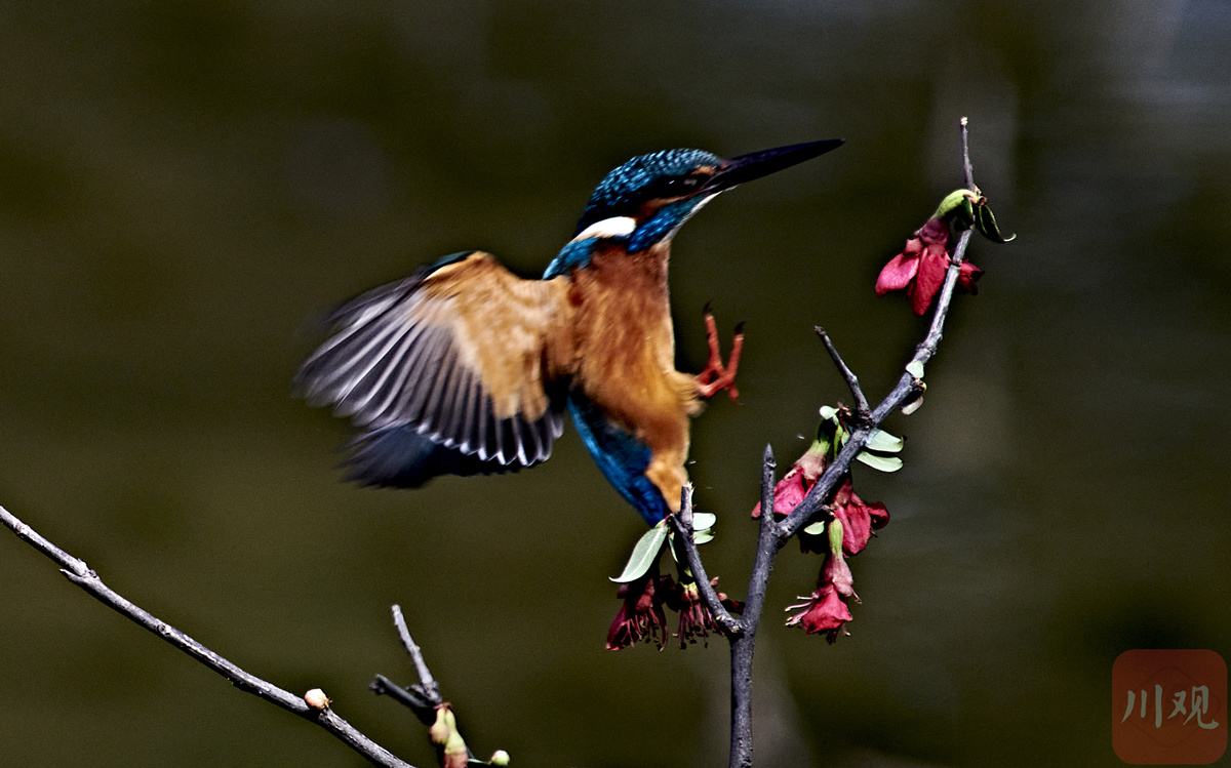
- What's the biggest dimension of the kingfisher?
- 170 mm.
